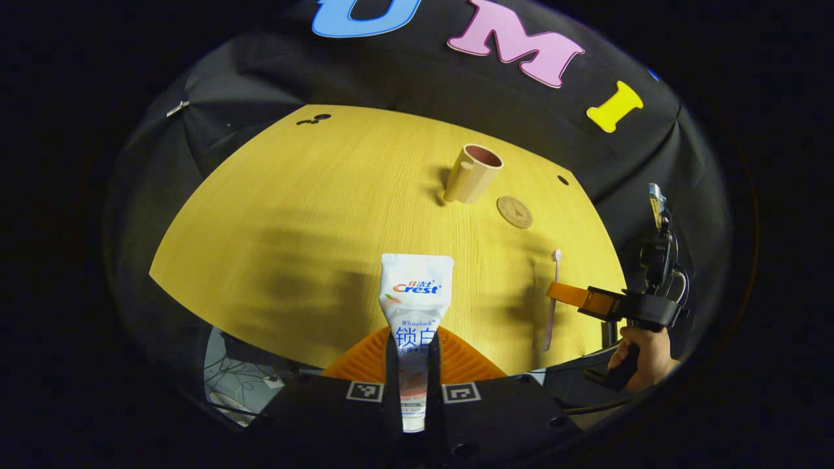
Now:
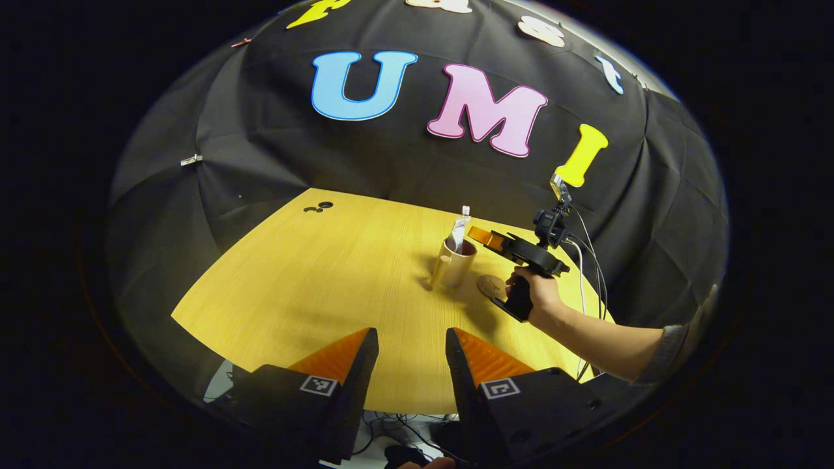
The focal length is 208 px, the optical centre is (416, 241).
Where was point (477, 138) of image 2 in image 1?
[505, 60]
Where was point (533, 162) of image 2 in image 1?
[565, 97]
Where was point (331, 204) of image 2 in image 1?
[328, 116]
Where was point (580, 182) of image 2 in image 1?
[611, 129]
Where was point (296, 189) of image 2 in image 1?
[290, 107]
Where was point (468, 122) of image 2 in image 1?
[495, 45]
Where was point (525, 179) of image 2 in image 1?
[555, 109]
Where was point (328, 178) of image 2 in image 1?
[327, 93]
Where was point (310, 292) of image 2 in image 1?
[295, 211]
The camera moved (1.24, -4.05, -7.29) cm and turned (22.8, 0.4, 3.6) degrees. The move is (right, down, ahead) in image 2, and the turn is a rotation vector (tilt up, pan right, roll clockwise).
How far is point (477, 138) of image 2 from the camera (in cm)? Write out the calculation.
In image 1: (505, 60)
Lens distortion: too large to triangulate
Depth ≈ 57.1 cm
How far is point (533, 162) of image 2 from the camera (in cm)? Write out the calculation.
In image 1: (565, 97)
Lens distortion: too large to triangulate
Depth ≈ 60.2 cm
